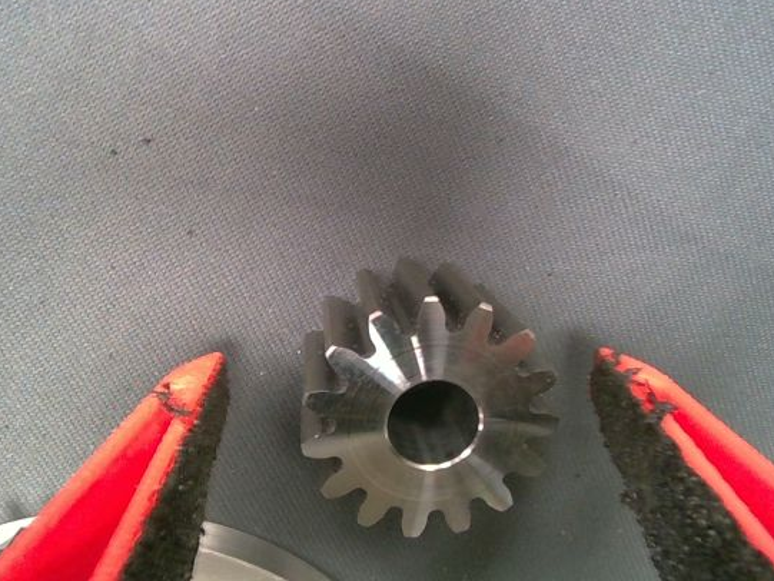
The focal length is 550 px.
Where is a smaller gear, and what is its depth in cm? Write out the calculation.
Pixel: (432, 441)
Edges: (429, 275), (429, 514)
Apparent span = 514 - 275 = 239 px
True span ≈ 4.2 cm
Distance = focal length * true span / apparent span = 550 * 4.2 / 239 = 9.7 cm
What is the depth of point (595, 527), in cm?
13.0
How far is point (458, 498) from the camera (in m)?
0.09
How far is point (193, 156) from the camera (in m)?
0.10
